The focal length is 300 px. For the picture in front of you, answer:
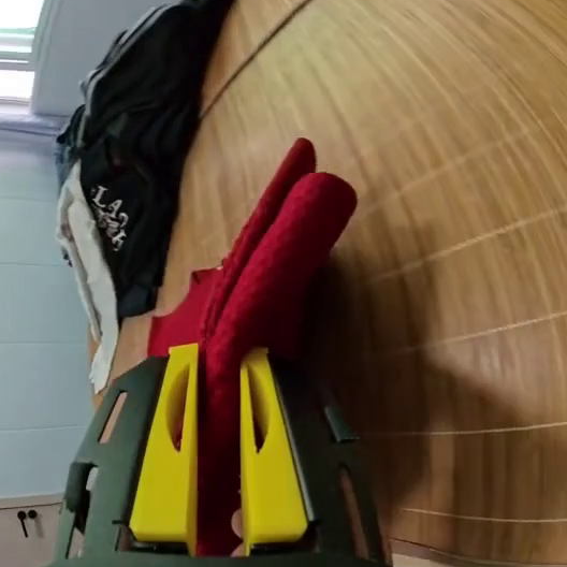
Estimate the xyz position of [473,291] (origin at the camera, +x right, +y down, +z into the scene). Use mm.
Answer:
(150, -1, 219)

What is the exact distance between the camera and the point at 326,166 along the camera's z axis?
35.4 cm

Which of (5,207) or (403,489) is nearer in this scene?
(403,489)

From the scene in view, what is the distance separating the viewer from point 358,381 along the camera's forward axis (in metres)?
0.28

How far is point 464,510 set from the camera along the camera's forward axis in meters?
0.17

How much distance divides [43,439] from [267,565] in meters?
2.20

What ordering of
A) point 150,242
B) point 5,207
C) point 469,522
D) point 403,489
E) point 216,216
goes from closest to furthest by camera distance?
point 469,522
point 403,489
point 216,216
point 150,242
point 5,207

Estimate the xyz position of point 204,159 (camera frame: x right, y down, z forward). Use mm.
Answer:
(-150, -261, 592)

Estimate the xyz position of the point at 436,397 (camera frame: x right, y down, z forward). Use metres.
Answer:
(0.130, 0.085, 0.222)

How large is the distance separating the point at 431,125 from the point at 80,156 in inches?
33.16

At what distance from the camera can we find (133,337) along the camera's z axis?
0.82 m

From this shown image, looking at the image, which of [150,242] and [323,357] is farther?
[150,242]

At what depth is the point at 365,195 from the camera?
1.018 ft

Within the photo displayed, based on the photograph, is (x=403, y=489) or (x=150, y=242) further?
(x=150, y=242)

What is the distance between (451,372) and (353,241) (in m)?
0.16

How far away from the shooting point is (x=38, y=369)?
147.1 cm

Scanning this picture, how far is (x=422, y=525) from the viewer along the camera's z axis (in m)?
0.19

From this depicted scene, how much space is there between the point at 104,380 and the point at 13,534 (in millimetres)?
1505

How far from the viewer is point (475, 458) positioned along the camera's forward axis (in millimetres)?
185

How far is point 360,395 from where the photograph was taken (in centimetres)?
27.4

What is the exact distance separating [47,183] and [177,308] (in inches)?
93.66

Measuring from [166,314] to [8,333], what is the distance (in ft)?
5.65

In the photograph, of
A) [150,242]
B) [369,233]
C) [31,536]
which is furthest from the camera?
[31,536]
